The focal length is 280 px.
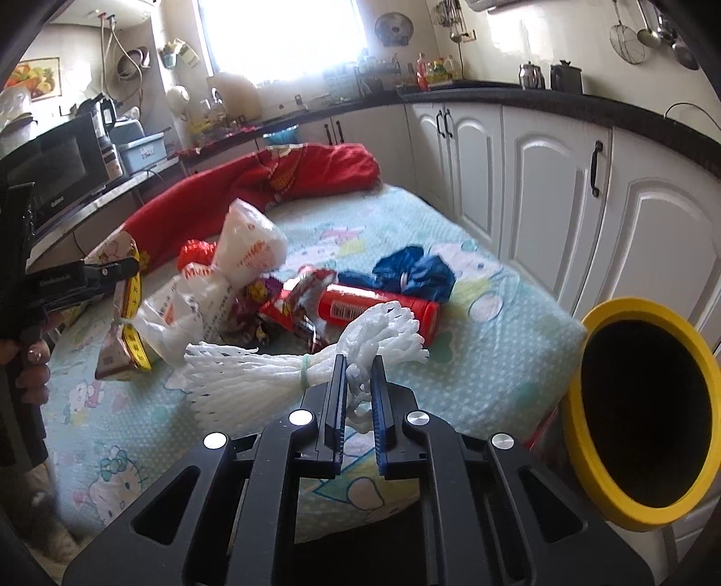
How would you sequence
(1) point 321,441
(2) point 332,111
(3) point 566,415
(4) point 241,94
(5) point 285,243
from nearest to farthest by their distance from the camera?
(1) point 321,441
(3) point 566,415
(5) point 285,243
(2) point 332,111
(4) point 241,94

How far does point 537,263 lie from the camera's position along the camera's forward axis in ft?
2.397

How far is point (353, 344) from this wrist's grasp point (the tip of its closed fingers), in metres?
0.014

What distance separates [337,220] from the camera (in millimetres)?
391

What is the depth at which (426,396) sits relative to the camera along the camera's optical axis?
165 millimetres

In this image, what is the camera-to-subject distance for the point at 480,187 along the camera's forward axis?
3.054 ft

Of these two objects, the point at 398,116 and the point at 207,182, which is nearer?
the point at 207,182

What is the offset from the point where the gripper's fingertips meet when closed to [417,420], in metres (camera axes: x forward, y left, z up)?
(-0.052, -0.017, -0.002)

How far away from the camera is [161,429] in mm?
169

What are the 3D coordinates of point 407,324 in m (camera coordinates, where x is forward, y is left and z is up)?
(0.133, -0.024, -0.014)

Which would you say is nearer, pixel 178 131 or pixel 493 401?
pixel 493 401

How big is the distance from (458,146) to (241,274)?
1079mm

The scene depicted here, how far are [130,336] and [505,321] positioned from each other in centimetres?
31.2

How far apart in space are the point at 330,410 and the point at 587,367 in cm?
29.3

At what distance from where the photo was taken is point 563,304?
25.32 inches

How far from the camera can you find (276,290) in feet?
0.706

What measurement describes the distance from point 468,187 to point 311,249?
36.77 inches

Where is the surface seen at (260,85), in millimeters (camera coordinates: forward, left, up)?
(1447, 695, 1485)

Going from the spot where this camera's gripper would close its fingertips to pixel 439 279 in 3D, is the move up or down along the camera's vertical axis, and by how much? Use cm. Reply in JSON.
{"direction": "up", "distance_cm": 4.9}

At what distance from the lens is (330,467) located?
6.5cm

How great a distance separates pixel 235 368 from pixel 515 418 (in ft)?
0.569

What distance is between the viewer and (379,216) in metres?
0.370

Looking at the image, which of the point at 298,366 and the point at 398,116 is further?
the point at 398,116

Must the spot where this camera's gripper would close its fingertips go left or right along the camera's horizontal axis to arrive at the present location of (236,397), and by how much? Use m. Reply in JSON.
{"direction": "left", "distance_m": 0.066}

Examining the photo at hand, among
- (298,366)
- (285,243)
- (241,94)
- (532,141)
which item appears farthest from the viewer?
(241,94)

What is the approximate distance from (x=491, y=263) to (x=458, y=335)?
96 millimetres

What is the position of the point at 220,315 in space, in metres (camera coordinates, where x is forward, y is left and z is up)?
(0.194, 0.107, -0.015)
